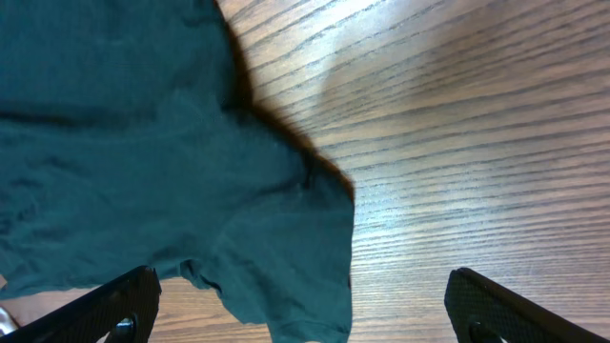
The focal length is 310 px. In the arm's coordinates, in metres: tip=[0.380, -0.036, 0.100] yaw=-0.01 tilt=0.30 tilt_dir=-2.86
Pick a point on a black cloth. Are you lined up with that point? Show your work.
Black cloth: at (151, 180)
Spot straight below the gripper: (353, 144)
Error right in the image ~ -0.161 m
Error up in the image ~ -0.054 m
Image right, in the arm's axes = (cos(yaw), sin(yaw)) = (cos(-0.01), sin(-0.01)) = (1.000, -0.010)
Image up, in the arm's axes = (-sin(yaw), cos(yaw)) = (0.010, 1.000)
Move = error right * image right + error up * image up = -0.161 * (1.000, -0.010) + (-0.054) * (0.010, 1.000) = (-0.162, -0.052) m
Target = tip + move = (0.380, -0.036) + (-0.162, -0.052) = (0.218, -0.088) m
Distance to move = sqrt((-0.162)**2 + (-0.052)**2) = 0.170 m
Lined up (within 0.02 m)? 0.170 >= 0.02, so no
